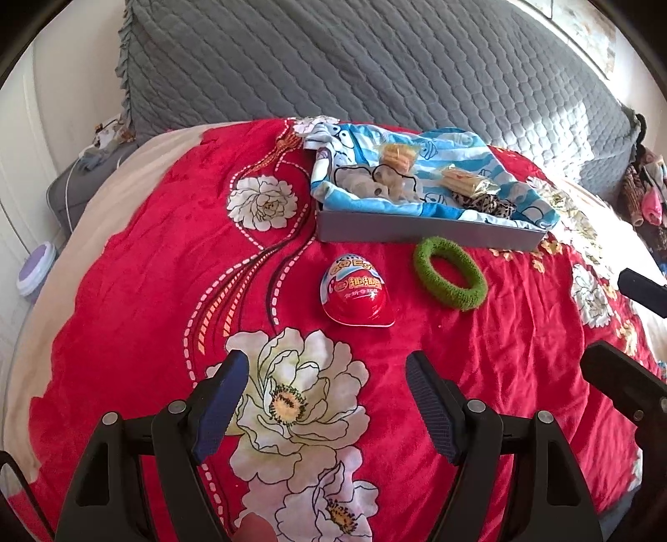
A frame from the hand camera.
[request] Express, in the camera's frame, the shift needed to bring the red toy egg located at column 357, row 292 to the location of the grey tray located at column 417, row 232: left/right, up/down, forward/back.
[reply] Right 3 in, up 2 in, forward 3 in.
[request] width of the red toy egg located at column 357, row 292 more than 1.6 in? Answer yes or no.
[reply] Yes.
